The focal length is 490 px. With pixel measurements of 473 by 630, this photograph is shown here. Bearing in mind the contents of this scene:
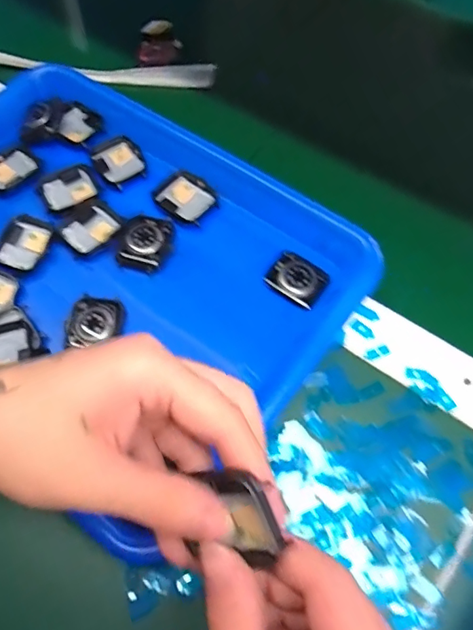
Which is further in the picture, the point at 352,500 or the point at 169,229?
the point at 169,229

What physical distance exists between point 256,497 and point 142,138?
0.994 feet

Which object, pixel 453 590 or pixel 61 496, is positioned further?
pixel 453 590

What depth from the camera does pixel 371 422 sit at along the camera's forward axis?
1.030 feet

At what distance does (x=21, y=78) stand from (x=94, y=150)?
91 mm

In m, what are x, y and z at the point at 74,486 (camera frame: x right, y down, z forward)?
(-0.060, 0.063, 0.174)

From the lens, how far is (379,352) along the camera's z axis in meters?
0.334

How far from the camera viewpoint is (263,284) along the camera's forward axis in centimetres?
34.8

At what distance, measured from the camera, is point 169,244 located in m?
0.346

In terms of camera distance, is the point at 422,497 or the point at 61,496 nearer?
the point at 61,496

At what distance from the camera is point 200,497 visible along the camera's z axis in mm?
182

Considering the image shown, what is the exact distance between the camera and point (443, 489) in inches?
11.89

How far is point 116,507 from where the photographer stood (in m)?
0.178

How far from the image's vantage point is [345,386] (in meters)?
0.324

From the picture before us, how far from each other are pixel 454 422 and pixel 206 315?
0.542ft

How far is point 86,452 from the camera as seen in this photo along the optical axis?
17.6 centimetres

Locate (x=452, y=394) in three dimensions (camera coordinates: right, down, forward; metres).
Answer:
(0.129, 0.049, 0.328)

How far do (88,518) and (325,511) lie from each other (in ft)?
0.438

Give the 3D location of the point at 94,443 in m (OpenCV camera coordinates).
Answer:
(-0.054, 0.048, 0.177)

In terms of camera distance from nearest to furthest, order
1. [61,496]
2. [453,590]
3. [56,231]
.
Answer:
[61,496] → [453,590] → [56,231]

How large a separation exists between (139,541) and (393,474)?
0.150m

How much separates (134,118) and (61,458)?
0.997 ft

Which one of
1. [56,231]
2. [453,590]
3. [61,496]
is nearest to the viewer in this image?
[61,496]
